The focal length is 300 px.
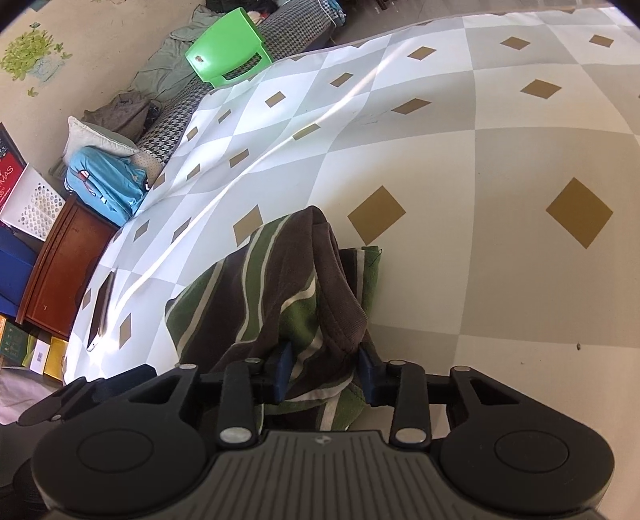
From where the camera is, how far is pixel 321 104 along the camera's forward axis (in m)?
0.479

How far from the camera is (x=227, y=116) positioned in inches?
25.72

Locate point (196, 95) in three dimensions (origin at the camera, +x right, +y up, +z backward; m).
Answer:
(-0.428, 0.622, -0.809)

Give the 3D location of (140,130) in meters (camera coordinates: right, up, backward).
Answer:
(-0.747, 0.605, -0.947)

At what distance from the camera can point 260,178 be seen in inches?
15.25

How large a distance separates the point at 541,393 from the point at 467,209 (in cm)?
13.8

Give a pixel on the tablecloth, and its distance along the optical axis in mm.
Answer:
(480, 159), 209 mm

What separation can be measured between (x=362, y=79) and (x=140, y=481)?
0.573 metres

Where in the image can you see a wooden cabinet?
[60, 260]

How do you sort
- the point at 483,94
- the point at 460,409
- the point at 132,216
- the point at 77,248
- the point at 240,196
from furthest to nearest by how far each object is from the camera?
the point at 77,248, the point at 132,216, the point at 240,196, the point at 483,94, the point at 460,409

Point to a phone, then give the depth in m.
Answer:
(100, 312), 0.460 m

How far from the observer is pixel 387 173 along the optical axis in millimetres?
260

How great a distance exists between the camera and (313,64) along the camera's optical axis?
0.585 metres

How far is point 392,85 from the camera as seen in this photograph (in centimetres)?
38.1

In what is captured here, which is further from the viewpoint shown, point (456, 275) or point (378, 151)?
point (378, 151)

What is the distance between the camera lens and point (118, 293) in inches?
17.66

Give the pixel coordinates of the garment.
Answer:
(279, 280)

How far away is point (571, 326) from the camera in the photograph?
4.92 inches

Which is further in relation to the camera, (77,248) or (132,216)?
(77,248)

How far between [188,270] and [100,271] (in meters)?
0.432

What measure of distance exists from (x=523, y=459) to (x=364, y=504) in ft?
0.113
